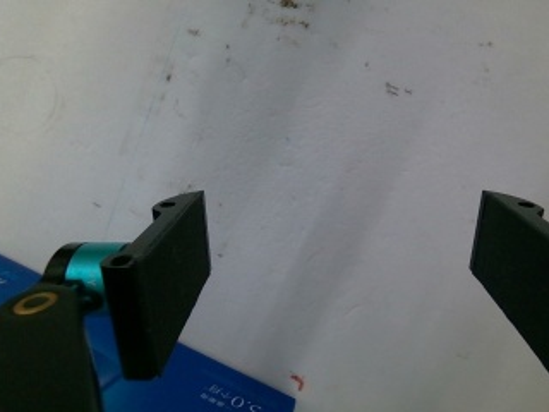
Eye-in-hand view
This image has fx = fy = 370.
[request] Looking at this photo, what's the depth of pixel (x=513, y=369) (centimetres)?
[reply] Approx. 21.0 centimetres
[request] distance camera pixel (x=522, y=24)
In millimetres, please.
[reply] Approx. 199 millimetres
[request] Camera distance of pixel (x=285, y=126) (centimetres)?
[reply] Approx. 22.7 centimetres
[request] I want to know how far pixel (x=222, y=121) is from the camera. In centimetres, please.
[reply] Approx. 23.4 centimetres
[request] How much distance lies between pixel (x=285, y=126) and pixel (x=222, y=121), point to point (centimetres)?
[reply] Approx. 4.0 centimetres
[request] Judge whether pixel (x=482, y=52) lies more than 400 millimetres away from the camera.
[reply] Nope
